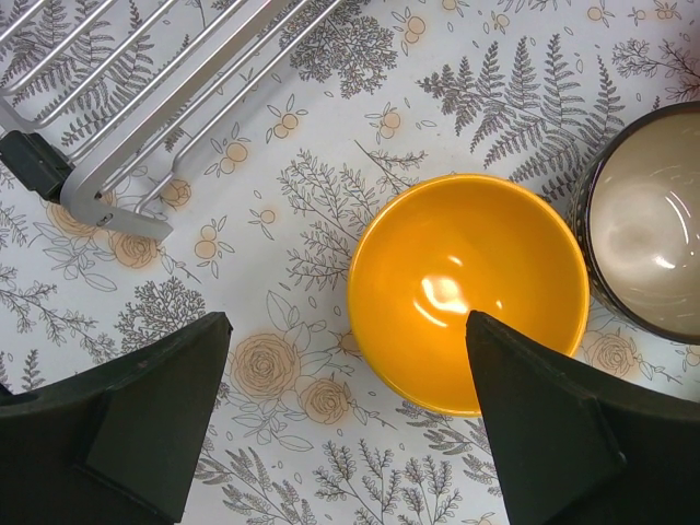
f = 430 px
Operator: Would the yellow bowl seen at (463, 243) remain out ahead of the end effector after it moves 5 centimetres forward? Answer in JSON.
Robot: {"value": true}
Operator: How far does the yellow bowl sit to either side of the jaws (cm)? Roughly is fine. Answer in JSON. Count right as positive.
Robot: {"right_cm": 6}
